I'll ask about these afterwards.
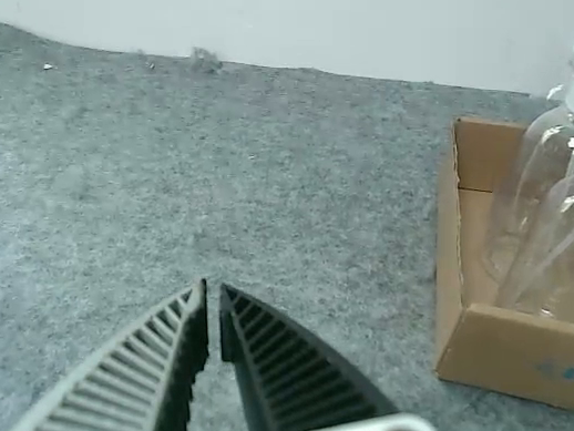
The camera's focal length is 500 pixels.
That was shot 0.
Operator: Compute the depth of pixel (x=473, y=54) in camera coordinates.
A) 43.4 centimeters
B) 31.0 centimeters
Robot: A) 43.4 centimeters
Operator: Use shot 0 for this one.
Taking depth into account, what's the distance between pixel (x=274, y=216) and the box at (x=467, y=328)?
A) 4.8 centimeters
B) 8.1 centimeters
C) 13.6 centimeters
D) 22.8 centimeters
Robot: C) 13.6 centimeters
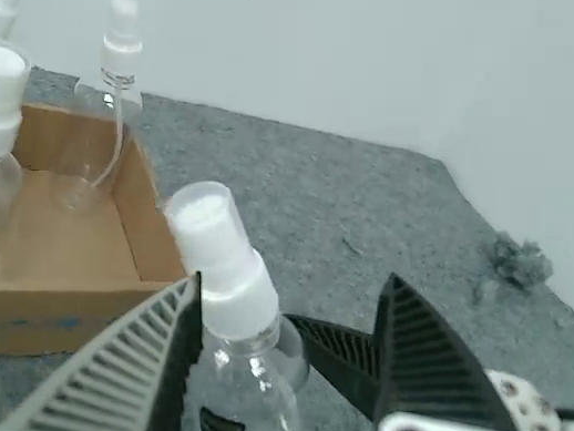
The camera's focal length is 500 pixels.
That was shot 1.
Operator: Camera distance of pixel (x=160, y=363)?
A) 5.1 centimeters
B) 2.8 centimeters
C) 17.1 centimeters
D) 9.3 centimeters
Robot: D) 9.3 centimeters
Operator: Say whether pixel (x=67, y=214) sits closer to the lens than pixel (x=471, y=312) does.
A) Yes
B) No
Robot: A) Yes
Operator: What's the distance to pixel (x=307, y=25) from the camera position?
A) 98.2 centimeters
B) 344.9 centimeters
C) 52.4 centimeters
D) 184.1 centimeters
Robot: C) 52.4 centimeters
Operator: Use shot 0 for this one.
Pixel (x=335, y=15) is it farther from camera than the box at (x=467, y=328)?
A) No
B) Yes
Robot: B) Yes
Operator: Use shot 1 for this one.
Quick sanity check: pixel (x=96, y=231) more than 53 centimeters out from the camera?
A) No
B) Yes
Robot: A) No
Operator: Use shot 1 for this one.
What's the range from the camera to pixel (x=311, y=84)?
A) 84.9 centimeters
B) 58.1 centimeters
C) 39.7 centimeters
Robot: B) 58.1 centimeters
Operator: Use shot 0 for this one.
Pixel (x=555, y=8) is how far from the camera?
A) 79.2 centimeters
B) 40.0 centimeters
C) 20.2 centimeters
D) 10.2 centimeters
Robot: B) 40.0 centimeters
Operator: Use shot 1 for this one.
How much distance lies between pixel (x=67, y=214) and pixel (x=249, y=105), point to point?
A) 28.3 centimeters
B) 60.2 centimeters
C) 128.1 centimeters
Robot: A) 28.3 centimeters
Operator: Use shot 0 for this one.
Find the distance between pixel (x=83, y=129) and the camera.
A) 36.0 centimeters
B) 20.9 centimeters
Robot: A) 36.0 centimeters
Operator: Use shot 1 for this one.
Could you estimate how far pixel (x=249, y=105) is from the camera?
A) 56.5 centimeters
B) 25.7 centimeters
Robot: A) 56.5 centimeters
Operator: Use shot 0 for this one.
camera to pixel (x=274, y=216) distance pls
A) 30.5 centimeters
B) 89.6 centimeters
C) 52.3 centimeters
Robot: A) 30.5 centimeters
